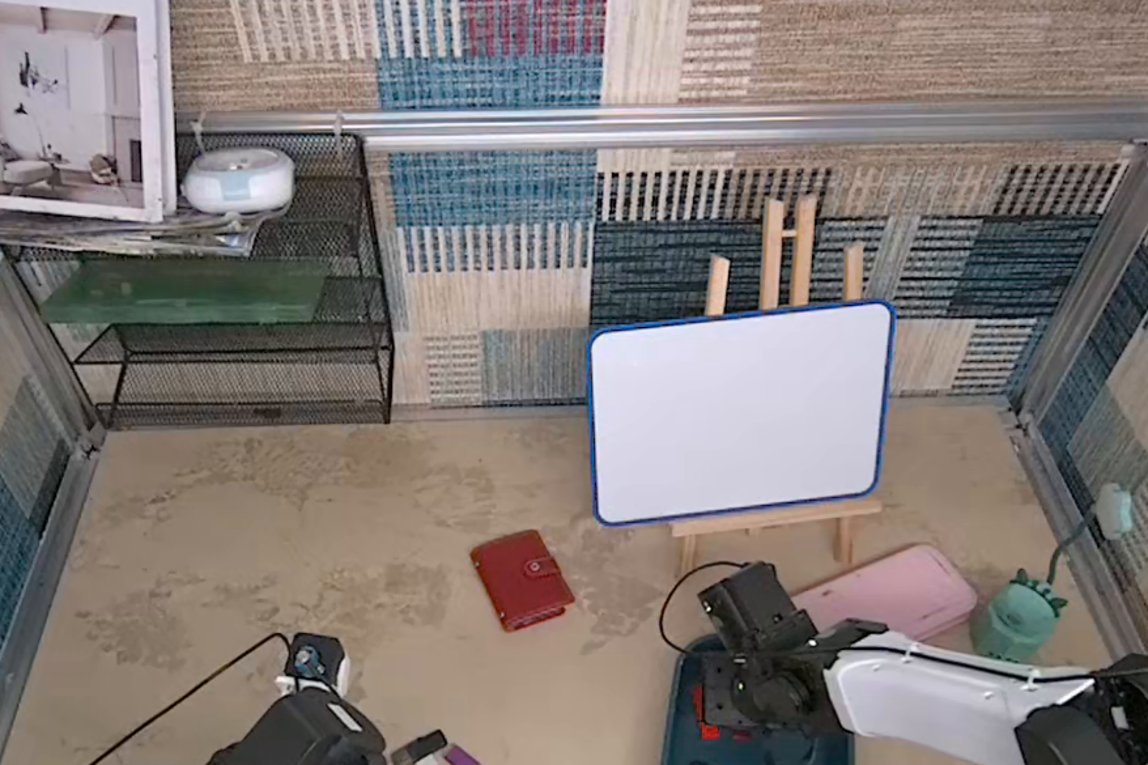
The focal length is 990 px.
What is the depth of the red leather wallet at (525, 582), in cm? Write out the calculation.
True span ≈ 11.9 cm
Opposite edges: (502, 535), (548, 628)
Span in pixels = √((548 - 502)² + (628 - 535)²) = 104 px
Depth = focal length · true span / span in pixels = 990 · 11.9 / 104 = 113.3 cm
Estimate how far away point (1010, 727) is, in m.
0.531
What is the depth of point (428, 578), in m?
1.081
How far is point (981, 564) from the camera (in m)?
1.086
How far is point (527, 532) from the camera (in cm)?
112.0
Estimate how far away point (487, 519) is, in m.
1.130
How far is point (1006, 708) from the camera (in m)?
0.540
